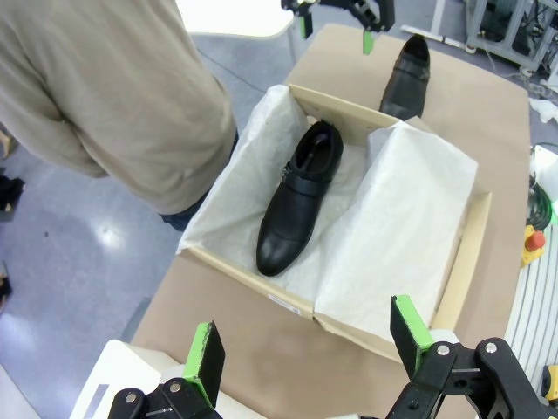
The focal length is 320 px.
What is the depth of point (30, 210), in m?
1.896
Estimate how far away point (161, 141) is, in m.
0.570
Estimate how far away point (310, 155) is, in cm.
52.5
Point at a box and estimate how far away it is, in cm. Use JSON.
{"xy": [355, 121], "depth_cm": 53.4}
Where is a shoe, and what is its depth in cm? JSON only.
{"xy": [291, 214], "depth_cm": 49.1}
